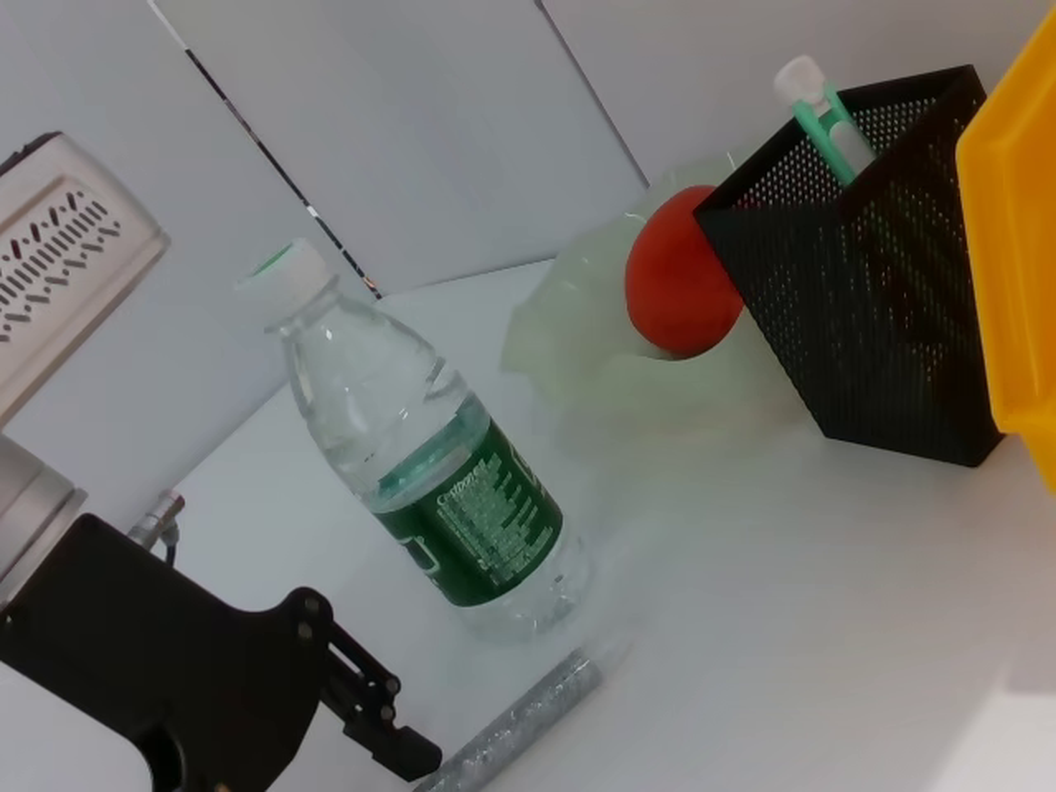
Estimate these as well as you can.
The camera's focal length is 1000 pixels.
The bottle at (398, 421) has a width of 5.8 centimeters.
